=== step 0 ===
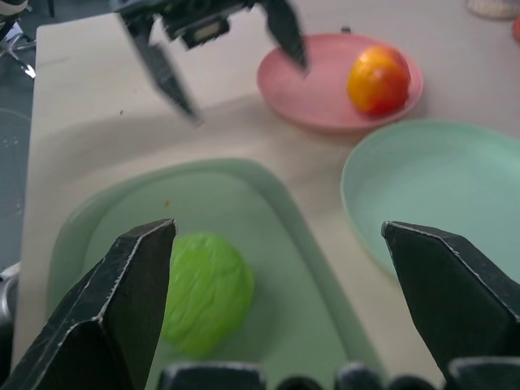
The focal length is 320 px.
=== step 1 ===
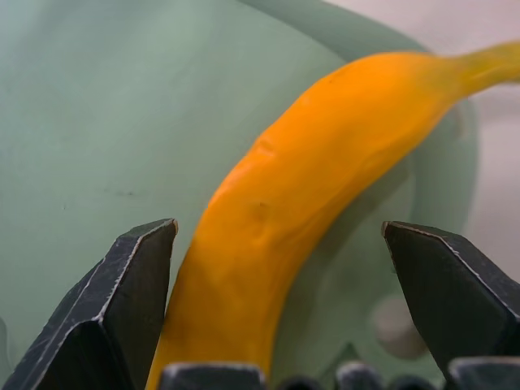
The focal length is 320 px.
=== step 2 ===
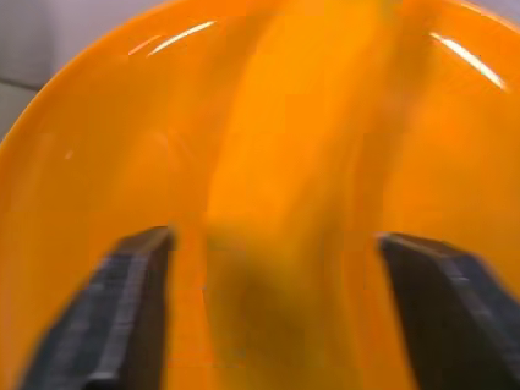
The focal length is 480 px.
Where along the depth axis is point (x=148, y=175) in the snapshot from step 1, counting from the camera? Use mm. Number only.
131

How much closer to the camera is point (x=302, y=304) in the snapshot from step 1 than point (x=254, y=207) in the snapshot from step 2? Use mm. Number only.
21

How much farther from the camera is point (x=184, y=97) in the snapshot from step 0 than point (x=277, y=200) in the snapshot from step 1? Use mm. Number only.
157

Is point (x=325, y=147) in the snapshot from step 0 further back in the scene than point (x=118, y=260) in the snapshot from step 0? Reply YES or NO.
YES.

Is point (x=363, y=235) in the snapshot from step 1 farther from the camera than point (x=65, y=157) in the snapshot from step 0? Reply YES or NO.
NO.

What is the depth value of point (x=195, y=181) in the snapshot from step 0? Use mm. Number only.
302

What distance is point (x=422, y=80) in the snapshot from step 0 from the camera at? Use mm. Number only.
362

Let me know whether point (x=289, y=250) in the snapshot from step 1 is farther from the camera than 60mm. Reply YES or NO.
YES.

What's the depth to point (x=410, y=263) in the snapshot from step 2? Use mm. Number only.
94

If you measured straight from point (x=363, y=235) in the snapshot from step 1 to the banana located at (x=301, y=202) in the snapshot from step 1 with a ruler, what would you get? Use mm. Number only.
35

